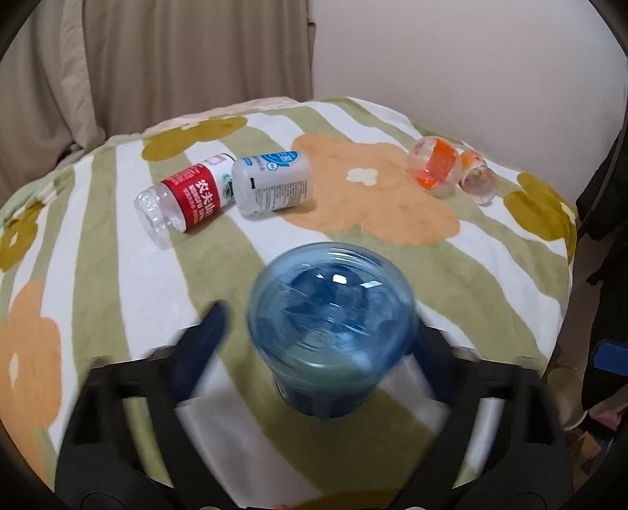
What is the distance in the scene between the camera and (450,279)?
7.23 inches

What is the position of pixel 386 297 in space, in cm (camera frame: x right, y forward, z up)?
(2.7, 8.6, -1.9)

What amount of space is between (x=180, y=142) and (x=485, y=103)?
2.530 feet

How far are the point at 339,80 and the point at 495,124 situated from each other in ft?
2.08

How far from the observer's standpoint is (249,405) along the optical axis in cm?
12.4

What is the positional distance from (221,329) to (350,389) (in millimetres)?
62

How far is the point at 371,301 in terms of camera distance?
8.5 centimetres

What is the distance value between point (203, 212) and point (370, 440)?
0.26m

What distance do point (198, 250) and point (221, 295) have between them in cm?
6.6

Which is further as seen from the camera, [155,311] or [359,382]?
[155,311]

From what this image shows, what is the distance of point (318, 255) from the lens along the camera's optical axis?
0.10 m

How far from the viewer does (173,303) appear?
173 millimetres

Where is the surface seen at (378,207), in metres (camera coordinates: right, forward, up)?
(0.075, 0.268, 0.045)

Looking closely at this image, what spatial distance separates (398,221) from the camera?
0.813ft

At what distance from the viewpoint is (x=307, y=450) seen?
106mm

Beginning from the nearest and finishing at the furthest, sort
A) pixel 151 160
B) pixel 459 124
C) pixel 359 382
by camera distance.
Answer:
pixel 359 382
pixel 151 160
pixel 459 124

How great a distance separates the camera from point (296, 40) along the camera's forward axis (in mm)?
785

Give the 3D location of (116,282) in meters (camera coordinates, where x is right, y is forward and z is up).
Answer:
(-0.201, 0.183, -0.036)

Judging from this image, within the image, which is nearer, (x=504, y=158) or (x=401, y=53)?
(x=504, y=158)

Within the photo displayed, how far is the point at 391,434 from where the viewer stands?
111 millimetres

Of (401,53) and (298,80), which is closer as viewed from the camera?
(401,53)

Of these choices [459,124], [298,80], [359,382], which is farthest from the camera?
[298,80]

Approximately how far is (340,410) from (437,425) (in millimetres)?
75
